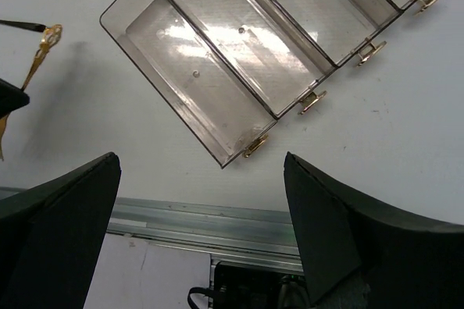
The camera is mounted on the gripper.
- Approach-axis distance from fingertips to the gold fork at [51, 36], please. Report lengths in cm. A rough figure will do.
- 27 centimeters
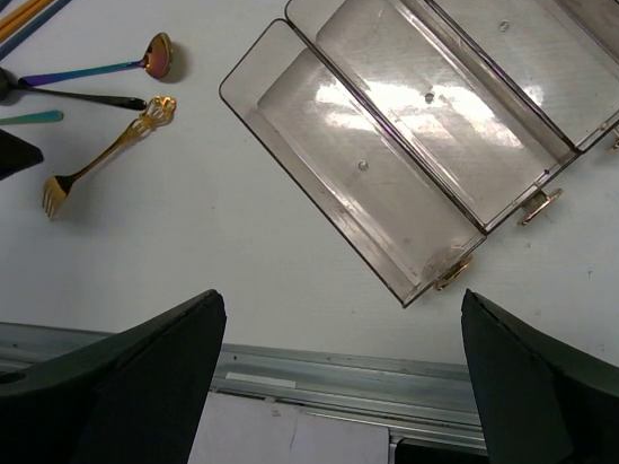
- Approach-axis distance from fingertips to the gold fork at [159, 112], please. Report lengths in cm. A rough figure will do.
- 29 centimeters
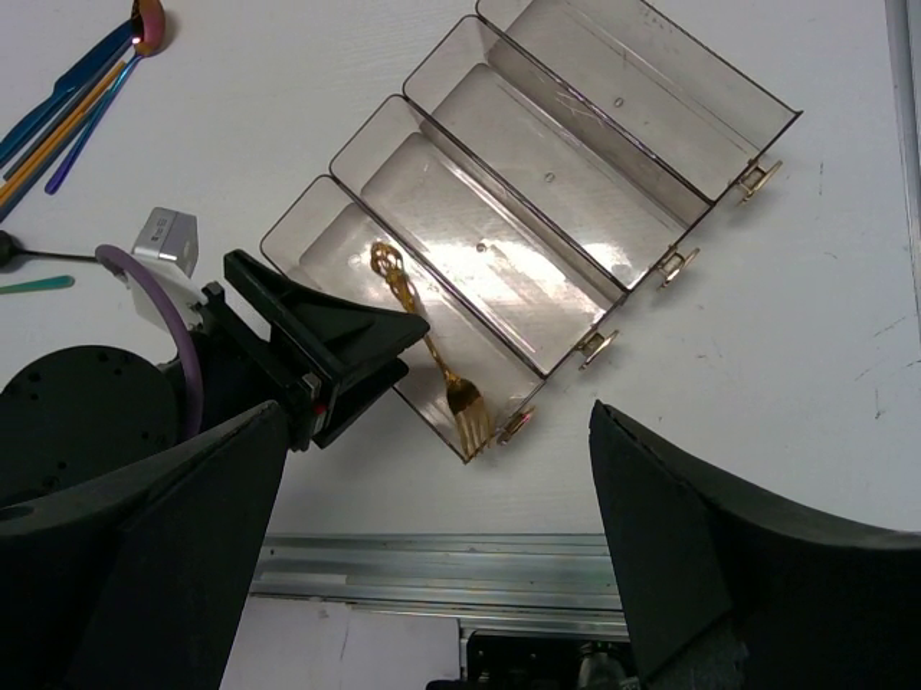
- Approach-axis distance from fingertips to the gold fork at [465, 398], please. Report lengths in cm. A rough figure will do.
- 15 centimeters
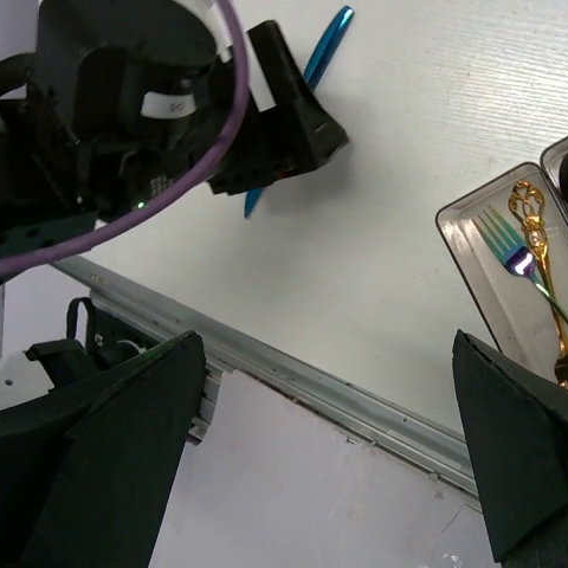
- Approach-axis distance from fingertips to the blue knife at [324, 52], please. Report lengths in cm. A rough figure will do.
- 34 centimeters
